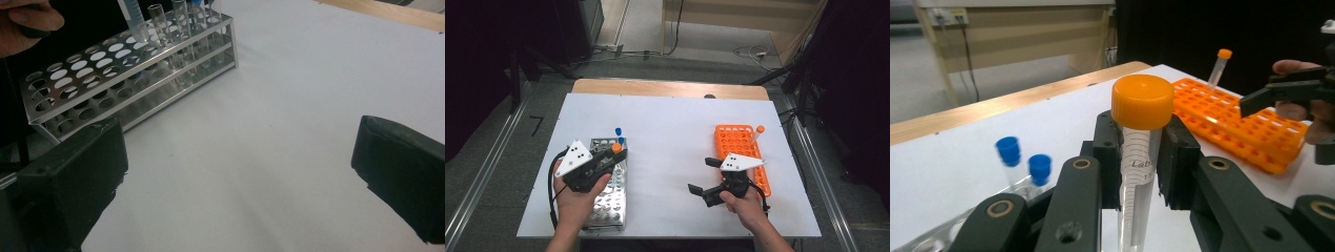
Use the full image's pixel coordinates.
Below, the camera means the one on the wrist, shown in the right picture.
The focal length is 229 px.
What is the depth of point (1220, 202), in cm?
5.8
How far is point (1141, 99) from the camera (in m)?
0.079
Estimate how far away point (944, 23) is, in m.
1.210
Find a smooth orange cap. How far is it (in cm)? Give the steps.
Pixel: (1142, 101)
Opposite edges: (1111, 102), (1172, 102)
Span in pixels = 1172 - 1111 = 61 px
Actual span ≈ 2.2 cm
Depth = focal length · actual span / span in pixels = 229 · 2.2 / 61 = 8.3 cm
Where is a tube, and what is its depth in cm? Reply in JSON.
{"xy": [1137, 178], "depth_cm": 9.5}
